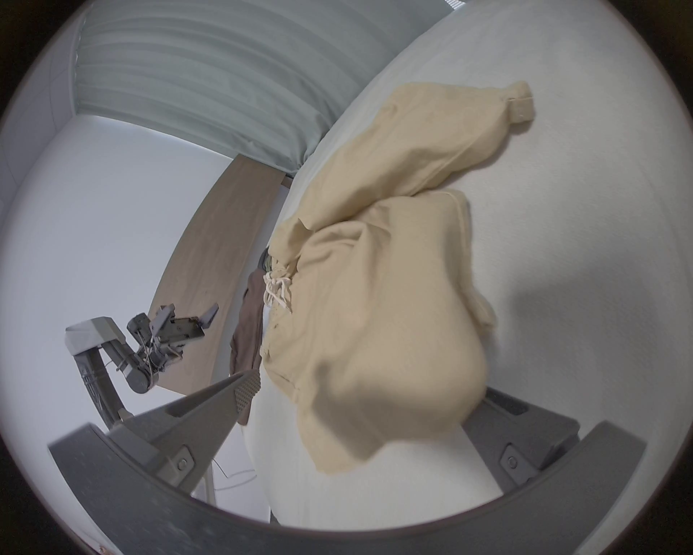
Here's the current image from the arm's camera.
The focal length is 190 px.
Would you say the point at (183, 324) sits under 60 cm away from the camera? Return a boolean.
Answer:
true
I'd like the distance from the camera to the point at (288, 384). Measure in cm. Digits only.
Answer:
20.0
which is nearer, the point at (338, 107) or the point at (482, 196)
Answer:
point at (482, 196)
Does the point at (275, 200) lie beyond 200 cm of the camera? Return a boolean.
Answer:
false
